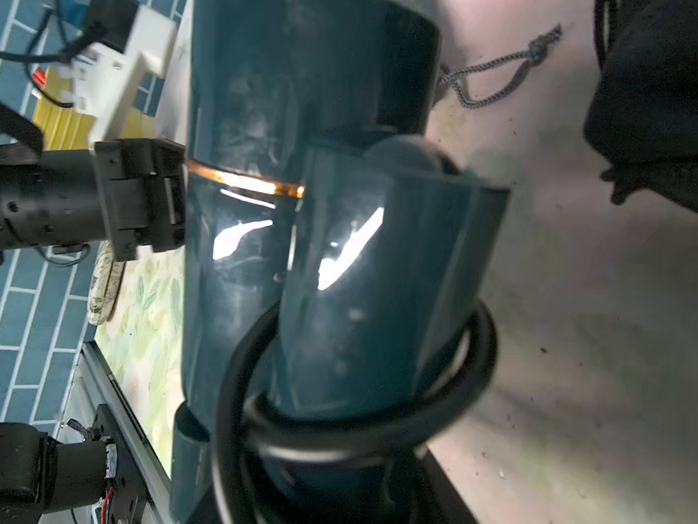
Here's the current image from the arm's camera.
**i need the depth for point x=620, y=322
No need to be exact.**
~144 mm

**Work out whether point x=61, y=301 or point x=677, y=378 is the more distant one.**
point x=61, y=301

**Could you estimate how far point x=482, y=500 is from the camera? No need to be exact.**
~162 mm

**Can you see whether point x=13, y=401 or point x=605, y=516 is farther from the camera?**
point x=13, y=401

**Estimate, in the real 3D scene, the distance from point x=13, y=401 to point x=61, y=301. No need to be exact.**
~172 mm

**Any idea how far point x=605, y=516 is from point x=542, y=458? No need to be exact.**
~23 mm

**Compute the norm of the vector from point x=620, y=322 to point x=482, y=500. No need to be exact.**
~88 mm

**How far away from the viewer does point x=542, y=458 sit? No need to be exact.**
~151 mm

